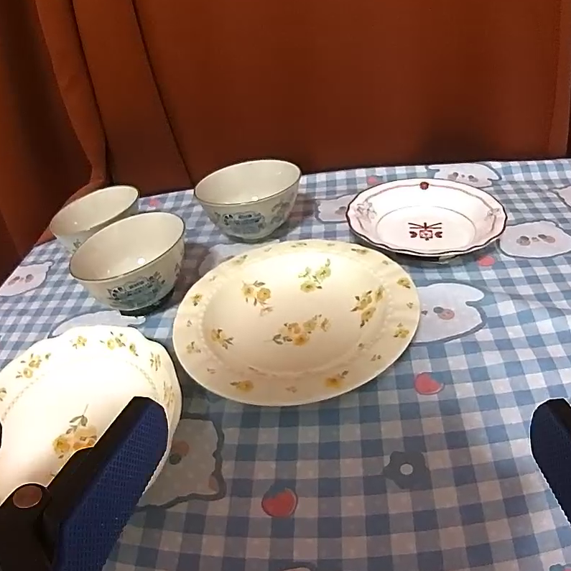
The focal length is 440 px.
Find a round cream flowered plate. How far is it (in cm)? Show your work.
Position in the image: (294, 319)
Endpoints: (172, 330), (419, 316)
Span in pixels = √((419 - 172)² + (330 - 316)²) = 247 px
True span ≈ 20.0 cm
Distance = focal length · true span / span in pixels = 440 · 20.0 / 247 = 35.6 cm
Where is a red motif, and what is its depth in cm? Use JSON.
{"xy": [426, 218], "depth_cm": 51.6}
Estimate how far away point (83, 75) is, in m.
0.489
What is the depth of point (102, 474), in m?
0.073
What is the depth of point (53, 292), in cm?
46.1
